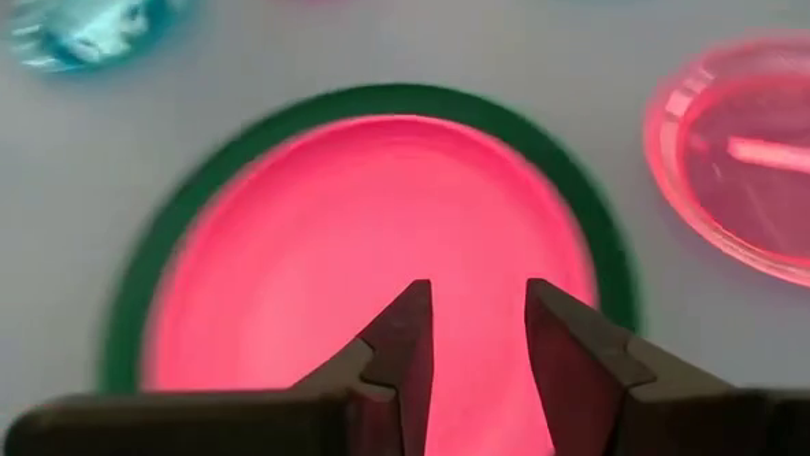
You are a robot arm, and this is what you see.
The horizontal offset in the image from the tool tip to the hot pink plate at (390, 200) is 4 centimetres left.
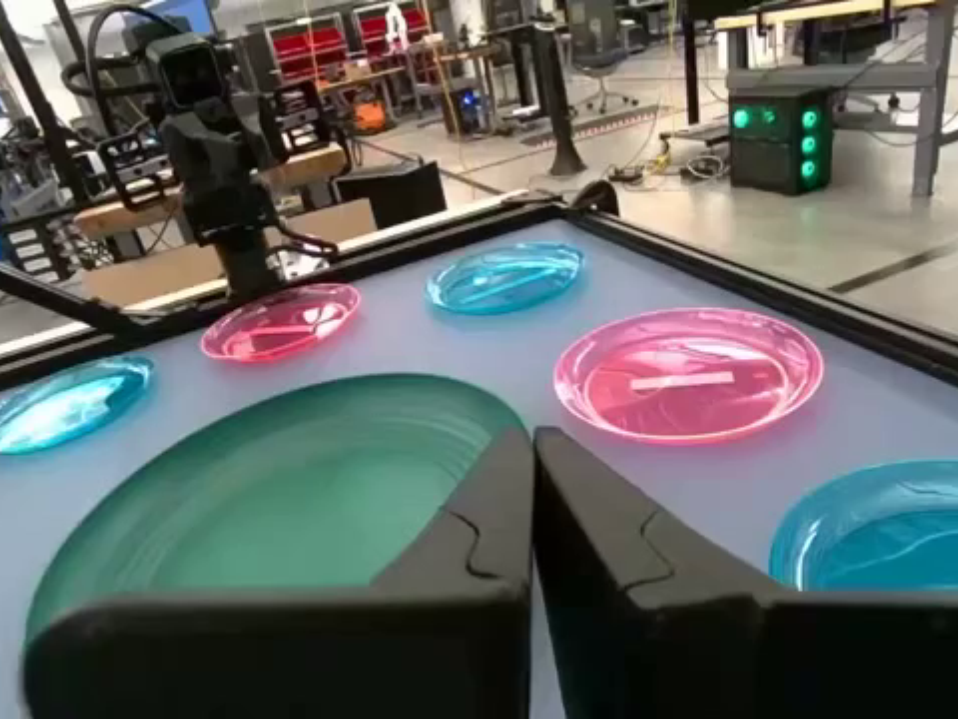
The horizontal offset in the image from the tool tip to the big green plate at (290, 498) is 11 centimetres left.
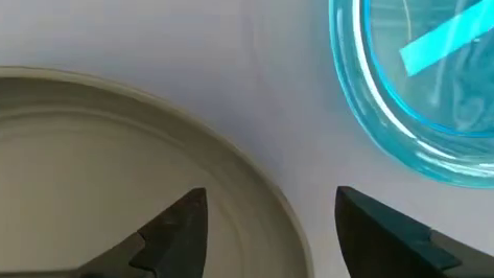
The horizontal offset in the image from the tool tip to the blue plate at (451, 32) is 7 centimetres right.
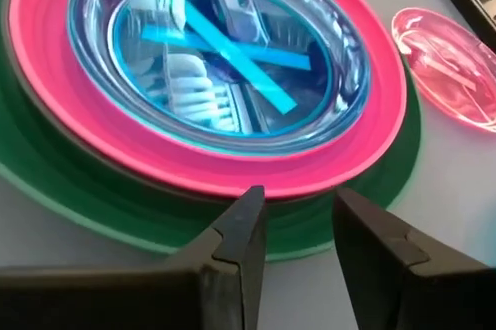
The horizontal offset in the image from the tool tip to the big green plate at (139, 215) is 5 centimetres left.
